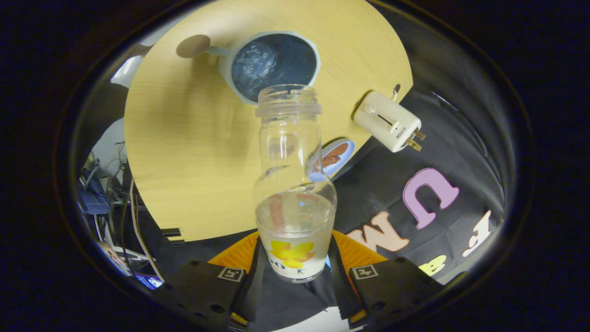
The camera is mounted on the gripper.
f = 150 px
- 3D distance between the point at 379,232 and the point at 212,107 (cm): 96.8
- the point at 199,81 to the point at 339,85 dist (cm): 29.3
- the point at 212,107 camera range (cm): 19.3
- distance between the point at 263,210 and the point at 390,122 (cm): 40.1
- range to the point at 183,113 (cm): 16.7
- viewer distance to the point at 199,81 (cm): 14.1
